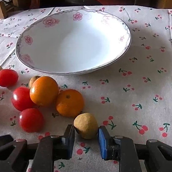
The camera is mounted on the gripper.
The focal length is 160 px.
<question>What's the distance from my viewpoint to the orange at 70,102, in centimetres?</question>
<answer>17.1 cm</answer>
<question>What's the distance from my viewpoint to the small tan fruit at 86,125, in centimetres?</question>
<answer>13.8 cm</answer>
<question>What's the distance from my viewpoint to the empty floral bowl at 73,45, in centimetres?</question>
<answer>26.4 cm</answer>
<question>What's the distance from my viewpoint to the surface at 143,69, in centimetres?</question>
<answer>22.5 cm</answer>
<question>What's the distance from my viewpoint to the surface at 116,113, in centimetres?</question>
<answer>18.3 cm</answer>
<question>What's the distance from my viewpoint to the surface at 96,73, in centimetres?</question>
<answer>22.6 cm</answer>
